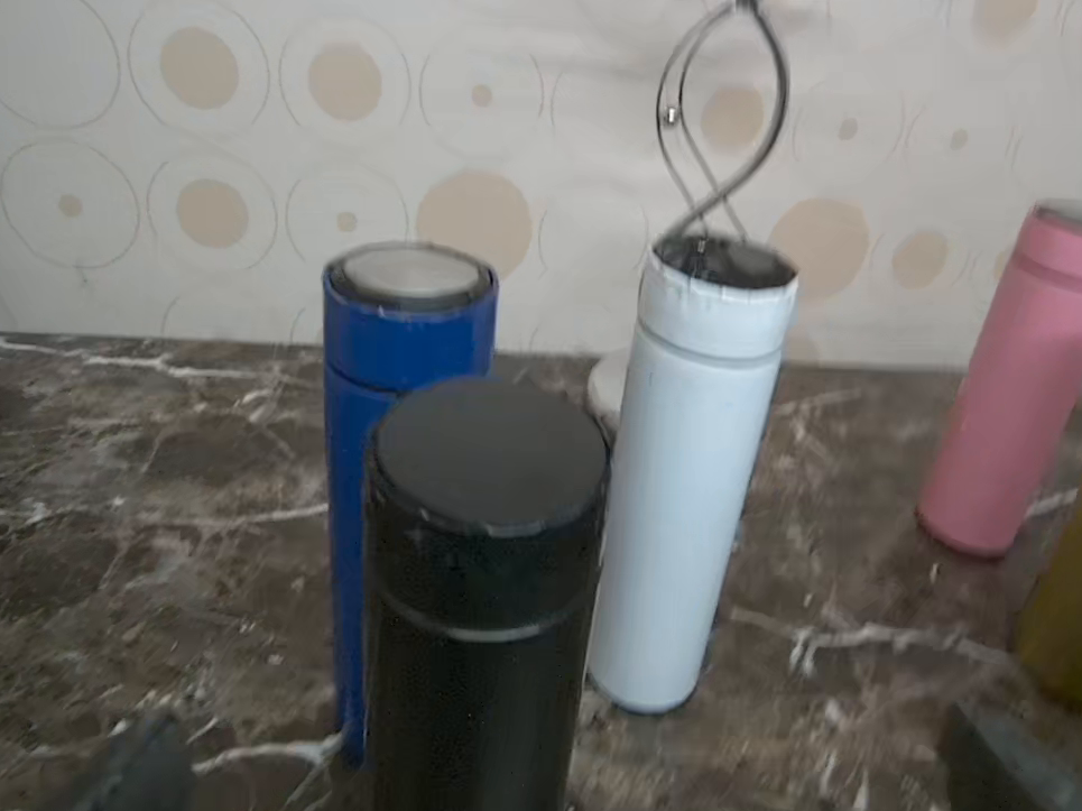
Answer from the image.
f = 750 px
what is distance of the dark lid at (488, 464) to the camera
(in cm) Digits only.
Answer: 18.0
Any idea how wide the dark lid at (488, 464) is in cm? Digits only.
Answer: 5.3
